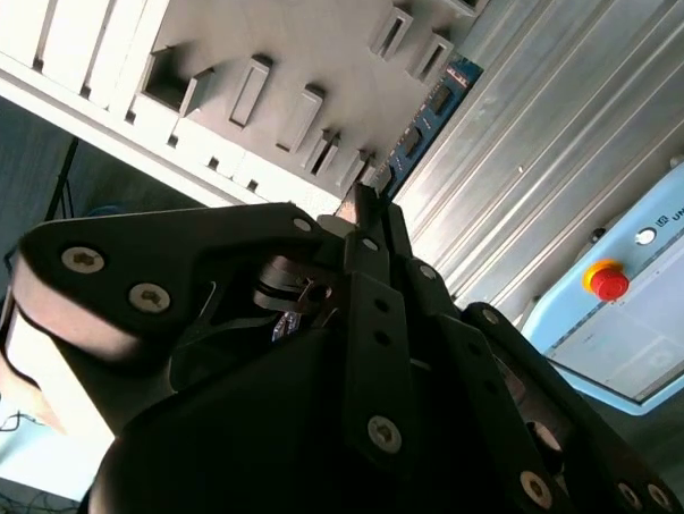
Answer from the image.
the spot at (x=373, y=102) distance from viewpoint (m):
0.369
viewer distance to the spot at (x=254, y=313) (m):
0.114
nearest to cam (the spot at (x=175, y=156)|the spot at (x=230, y=495)):
spot at (x=230, y=495)
the spot at (x=14, y=397) camera range (m):
0.089
nearer to lens (the spot at (x=91, y=78) / the spot at (x=461, y=293)):
spot at (x=91, y=78)
direct distance the spot at (x=230, y=495)–the spot at (x=14, y=397) (m):
0.061
